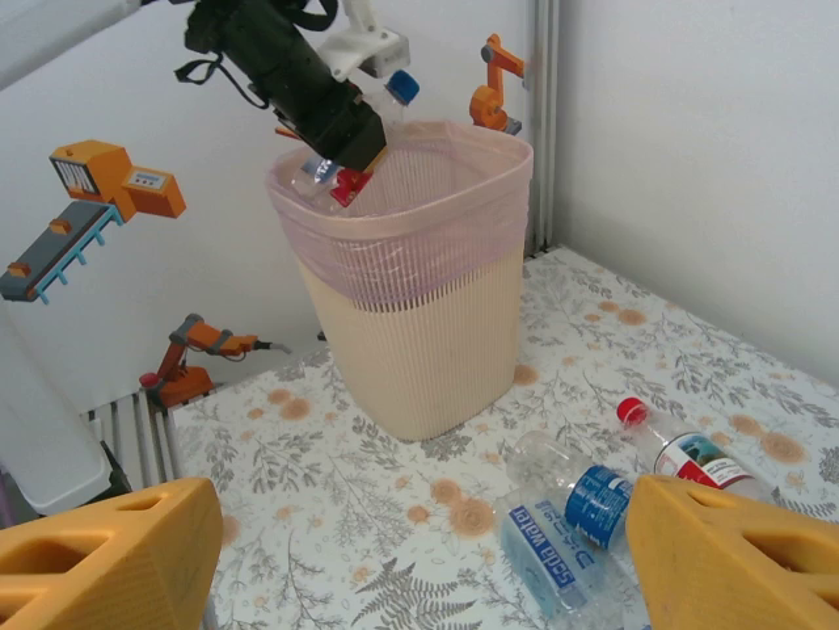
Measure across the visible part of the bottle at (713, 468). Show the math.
True size ≈ 15.5 cm
Edge pixels: (624, 424), (771, 498)
Size in pixels = √((771 − 624)² + (498 − 424)²) = 165 px
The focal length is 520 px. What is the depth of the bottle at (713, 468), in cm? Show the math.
Depth = focal length × true size / size in pixels = 520 × 15.5 / 165 = 48.8 cm
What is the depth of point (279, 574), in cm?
50.2
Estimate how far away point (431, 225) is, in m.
0.448
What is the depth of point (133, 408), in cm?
72.8
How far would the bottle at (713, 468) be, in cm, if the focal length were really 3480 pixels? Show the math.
Depth = focal length × true size / size in pixels = 3480 × 15.5 / 165 = 326.9 cm
